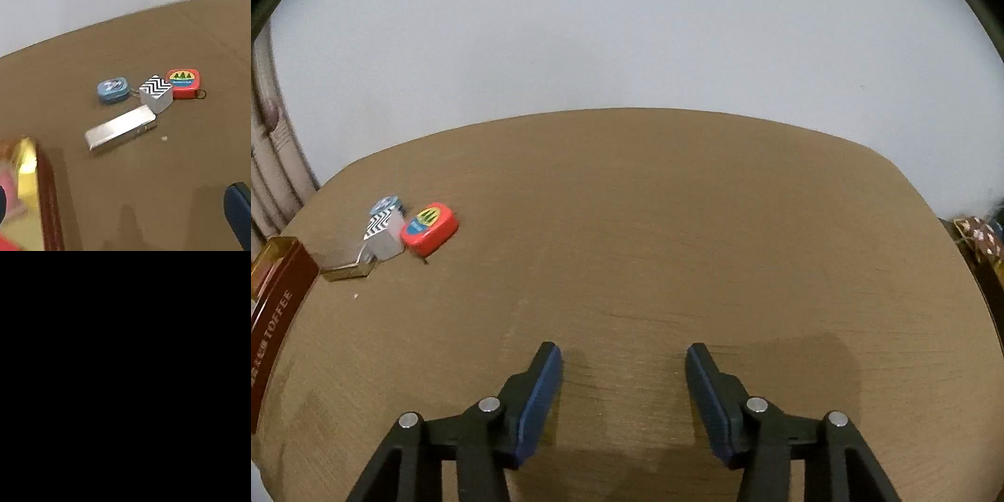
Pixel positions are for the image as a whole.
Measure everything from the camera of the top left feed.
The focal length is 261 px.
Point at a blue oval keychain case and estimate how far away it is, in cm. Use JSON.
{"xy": [114, 90], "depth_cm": 36.5}
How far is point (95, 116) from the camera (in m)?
0.367
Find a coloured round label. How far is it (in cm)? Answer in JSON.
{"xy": [183, 83], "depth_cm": 34.4}
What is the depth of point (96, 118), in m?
0.364
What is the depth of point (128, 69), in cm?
42.5
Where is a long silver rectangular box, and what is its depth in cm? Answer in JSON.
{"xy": [120, 127], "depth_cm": 31.5}
